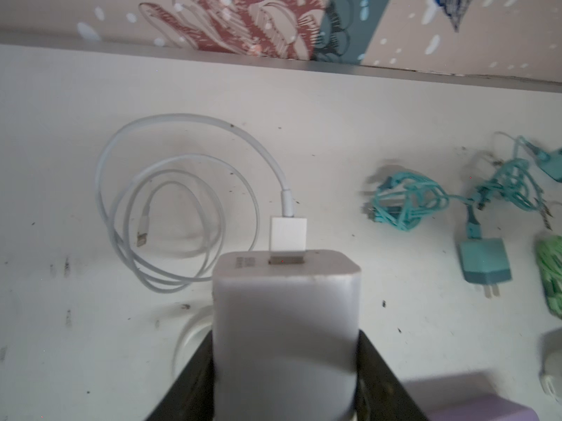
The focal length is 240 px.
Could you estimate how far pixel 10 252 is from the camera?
0.189 meters

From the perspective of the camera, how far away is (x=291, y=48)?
33.9 cm

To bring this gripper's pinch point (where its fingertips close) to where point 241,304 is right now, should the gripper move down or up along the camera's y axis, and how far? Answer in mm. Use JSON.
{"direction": "up", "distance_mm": 22}

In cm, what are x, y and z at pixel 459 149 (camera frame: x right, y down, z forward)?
(26.5, -8.5, 34.5)

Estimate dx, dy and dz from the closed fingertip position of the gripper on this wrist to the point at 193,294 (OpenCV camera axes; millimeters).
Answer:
(-78, 20, 113)

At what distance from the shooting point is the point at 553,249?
310 mm

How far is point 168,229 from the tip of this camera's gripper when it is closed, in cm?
16.6

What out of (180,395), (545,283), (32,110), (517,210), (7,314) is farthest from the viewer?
(517,210)

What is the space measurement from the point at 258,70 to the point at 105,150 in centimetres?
19.5

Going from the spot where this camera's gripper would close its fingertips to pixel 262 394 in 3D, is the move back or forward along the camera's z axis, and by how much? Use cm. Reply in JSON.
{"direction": "back", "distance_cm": 2.1}

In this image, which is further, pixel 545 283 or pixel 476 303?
pixel 545 283

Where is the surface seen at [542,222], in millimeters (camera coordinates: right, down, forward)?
(381, 16, 339)

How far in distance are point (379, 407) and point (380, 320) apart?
0.195 m

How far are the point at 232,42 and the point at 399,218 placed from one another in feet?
0.984

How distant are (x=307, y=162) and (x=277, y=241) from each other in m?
0.207

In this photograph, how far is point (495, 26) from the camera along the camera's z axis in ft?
1.192

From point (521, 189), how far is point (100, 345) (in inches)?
20.70

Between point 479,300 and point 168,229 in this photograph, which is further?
point 479,300

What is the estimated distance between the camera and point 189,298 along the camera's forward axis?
0.208 m

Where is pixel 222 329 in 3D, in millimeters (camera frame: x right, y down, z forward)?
(-18, 34, 73)

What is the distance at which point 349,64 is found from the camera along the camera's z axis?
377 mm

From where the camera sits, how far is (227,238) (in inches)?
9.08

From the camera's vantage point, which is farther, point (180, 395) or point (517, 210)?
point (517, 210)

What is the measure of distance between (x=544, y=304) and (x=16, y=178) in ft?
1.912

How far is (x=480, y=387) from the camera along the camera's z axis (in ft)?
0.802

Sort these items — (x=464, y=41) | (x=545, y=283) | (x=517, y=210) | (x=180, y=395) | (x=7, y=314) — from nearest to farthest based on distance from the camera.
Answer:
(x=180, y=395) → (x=7, y=314) → (x=545, y=283) → (x=517, y=210) → (x=464, y=41)

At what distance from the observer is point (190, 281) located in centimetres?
21.2
